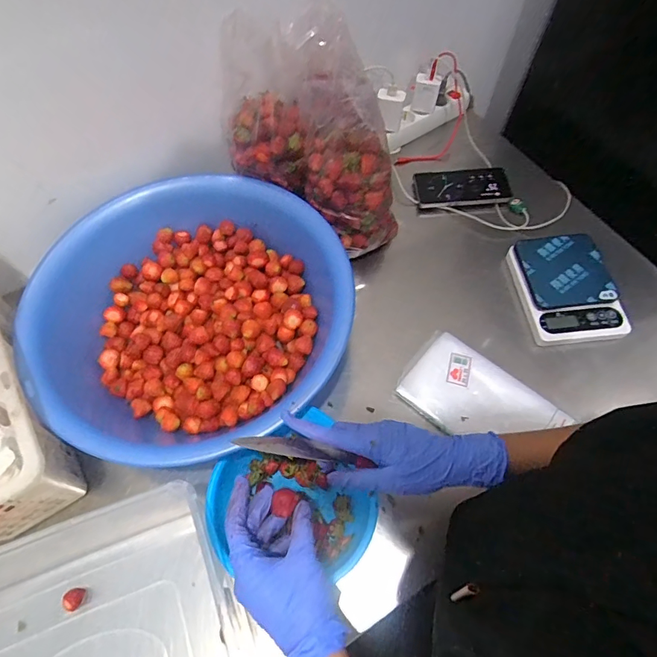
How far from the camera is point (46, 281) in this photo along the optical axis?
57.1 cm

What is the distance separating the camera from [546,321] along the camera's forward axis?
646 millimetres

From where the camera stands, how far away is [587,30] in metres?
0.735

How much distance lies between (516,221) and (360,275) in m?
0.289

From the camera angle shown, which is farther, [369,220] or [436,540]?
[369,220]

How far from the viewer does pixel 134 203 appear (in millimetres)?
633

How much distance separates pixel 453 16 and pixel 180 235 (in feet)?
1.692

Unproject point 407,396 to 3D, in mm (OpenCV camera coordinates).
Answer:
(108, 94, 595)

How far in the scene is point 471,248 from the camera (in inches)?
29.47

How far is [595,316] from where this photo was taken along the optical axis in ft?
2.135

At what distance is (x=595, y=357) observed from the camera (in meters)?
0.707

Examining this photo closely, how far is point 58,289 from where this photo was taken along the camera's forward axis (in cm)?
58.7

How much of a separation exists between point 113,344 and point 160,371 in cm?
8.8

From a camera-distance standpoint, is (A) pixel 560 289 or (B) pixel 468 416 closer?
(B) pixel 468 416

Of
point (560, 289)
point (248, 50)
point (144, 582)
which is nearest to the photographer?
point (144, 582)

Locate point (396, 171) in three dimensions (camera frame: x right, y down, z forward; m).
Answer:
(0.124, -0.286, 0.794)

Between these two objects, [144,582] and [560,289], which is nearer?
[144,582]

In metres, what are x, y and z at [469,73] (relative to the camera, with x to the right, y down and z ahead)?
(0.269, -0.485, 0.829)

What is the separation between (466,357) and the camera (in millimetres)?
620

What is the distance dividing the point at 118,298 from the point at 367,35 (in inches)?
23.34

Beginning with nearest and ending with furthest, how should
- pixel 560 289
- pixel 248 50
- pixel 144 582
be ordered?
pixel 144 582 < pixel 248 50 < pixel 560 289

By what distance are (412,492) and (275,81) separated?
1.833ft

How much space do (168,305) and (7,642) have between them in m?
0.431
